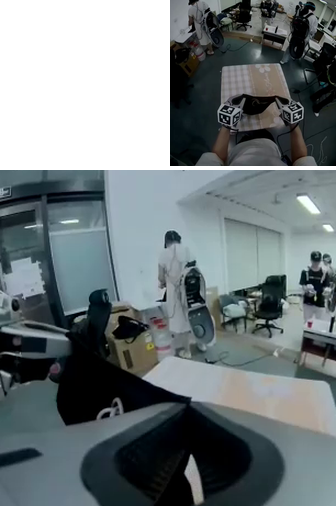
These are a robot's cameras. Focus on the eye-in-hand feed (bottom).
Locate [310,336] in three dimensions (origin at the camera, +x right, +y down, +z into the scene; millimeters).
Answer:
(1512, 18, 1404)

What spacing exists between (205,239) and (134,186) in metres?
1.610

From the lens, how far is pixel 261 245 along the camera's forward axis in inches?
156.21

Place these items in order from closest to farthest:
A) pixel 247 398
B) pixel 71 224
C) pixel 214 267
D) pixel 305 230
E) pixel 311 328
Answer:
pixel 247 398 → pixel 311 328 → pixel 71 224 → pixel 214 267 → pixel 305 230

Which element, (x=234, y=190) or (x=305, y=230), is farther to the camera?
(x=305, y=230)

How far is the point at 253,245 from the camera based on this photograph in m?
3.798

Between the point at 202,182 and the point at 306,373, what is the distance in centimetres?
287.0

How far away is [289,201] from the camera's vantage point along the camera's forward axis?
2258mm

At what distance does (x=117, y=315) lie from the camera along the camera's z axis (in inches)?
83.33

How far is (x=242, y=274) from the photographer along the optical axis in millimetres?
3858

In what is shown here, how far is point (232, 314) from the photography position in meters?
3.095

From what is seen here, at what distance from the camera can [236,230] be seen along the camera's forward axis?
333.2cm

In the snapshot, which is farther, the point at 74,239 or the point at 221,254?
the point at 221,254

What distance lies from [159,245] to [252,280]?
10.022 ft

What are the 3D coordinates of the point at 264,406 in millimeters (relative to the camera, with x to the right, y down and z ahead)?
(289, 220, 448)

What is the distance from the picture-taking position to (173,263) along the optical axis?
164.6 cm

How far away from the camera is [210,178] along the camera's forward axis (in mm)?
1592

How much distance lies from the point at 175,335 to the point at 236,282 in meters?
2.689

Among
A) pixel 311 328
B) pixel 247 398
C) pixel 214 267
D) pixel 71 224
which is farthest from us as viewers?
pixel 214 267

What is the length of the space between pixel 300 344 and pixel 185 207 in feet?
10.536

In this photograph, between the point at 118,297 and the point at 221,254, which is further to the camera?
the point at 221,254

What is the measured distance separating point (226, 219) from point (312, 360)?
3.410 metres

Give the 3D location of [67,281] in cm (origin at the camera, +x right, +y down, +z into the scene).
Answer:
(-153.0, -80.9, 225.4)
